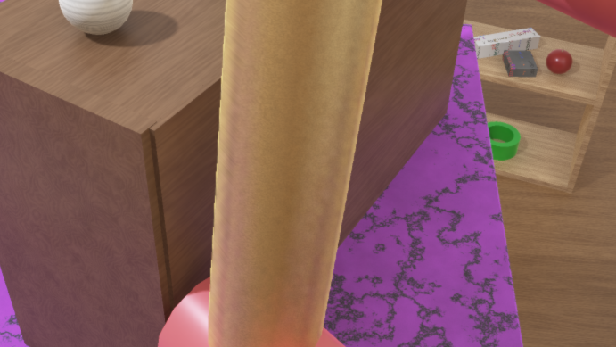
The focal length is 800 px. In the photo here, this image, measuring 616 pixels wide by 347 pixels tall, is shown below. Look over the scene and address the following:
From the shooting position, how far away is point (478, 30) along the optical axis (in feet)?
6.991

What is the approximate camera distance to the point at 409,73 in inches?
28.73

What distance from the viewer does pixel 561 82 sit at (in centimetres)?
196.0

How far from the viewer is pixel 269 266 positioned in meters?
0.398

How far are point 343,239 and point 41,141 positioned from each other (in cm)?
34.8

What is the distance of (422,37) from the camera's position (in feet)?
2.376

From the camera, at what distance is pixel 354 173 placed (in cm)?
69.8

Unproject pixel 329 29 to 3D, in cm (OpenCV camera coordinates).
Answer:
(0.9, -5.8, 32.1)

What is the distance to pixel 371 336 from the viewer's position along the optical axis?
662mm

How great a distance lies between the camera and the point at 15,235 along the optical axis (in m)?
0.542

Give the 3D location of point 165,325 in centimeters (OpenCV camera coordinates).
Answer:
(-8.6, 9.1, 48.6)

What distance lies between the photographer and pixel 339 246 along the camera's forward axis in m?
0.737

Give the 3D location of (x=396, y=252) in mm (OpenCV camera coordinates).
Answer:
(81, 73, 734)

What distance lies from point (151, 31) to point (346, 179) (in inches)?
6.49
